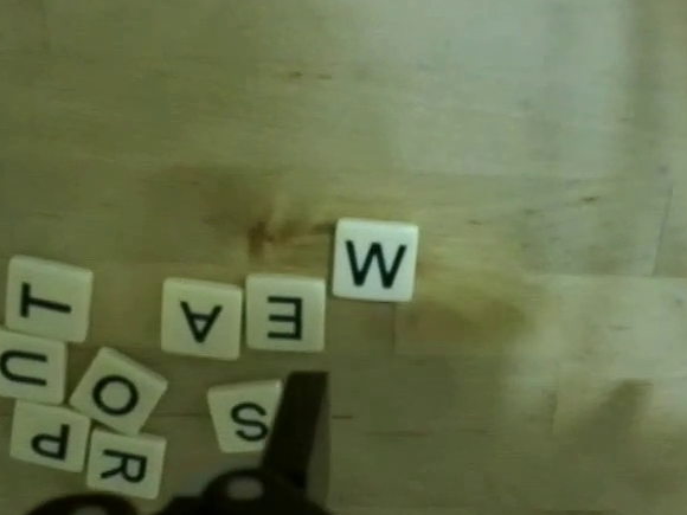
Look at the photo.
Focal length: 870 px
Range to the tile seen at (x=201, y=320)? 21.0 centimetres.
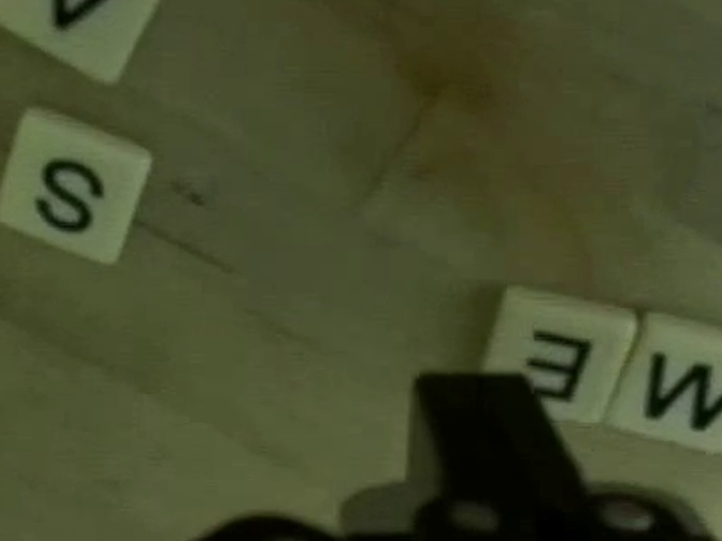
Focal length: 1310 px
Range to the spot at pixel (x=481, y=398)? 15.9 centimetres.
